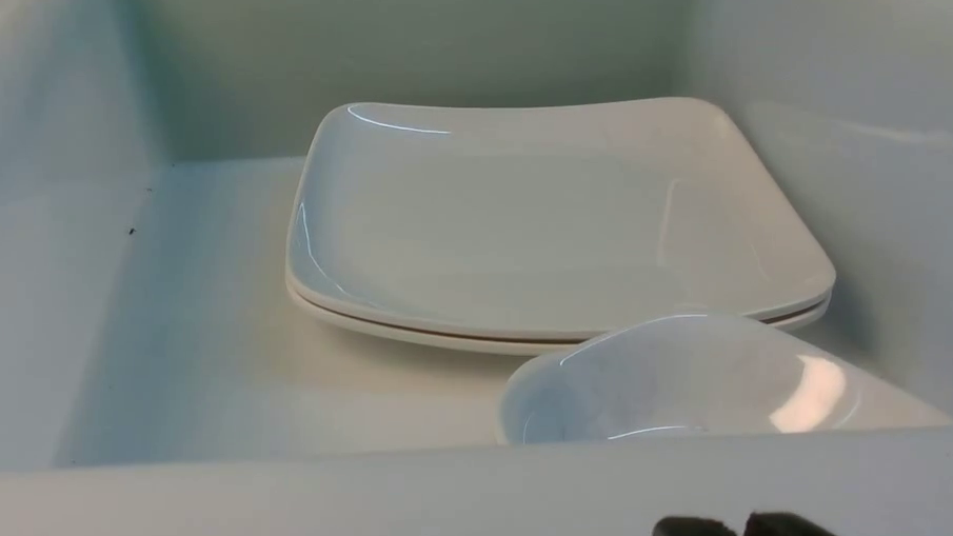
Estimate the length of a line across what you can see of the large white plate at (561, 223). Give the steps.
Physical size ≈ 23.7 cm
Edge pixels: (291, 226), (796, 215)
Size in pixels = √((796 - 291)² + (226 - 215)²) = 505 px
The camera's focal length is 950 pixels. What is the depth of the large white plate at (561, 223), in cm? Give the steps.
Depth = focal length · physical size / size in pixels = 950 · 23.7 / 505 = 44.6 cm
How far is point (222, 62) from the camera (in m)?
0.579
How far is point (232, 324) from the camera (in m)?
0.444
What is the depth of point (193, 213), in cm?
54.2
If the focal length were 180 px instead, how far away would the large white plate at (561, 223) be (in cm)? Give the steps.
Depth = focal length · physical size / size in pixels = 180 · 23.7 / 505 = 8.4 cm
